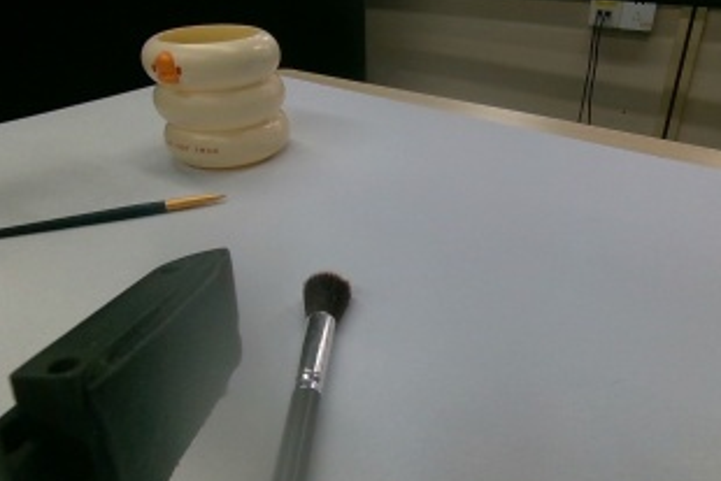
Q: width of the cup at pixel 217,94? No need to be exact. Write numbers in words.
A: ten centimetres
Q: Depth-wise, the cup at pixel 217,94 or the makeup brush at pixel 308,377: which comes first?
A: the makeup brush
